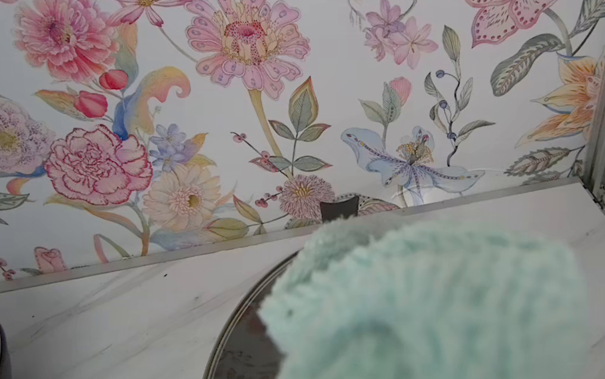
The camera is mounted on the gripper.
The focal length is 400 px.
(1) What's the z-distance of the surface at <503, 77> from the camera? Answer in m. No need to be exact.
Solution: 0.52
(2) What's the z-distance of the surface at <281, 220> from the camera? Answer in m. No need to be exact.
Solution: 0.70
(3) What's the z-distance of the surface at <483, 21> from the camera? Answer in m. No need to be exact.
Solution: 0.47
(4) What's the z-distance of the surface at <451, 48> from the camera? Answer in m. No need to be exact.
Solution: 0.50
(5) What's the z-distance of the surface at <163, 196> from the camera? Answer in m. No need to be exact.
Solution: 0.68
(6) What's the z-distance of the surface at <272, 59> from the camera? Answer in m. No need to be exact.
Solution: 0.53
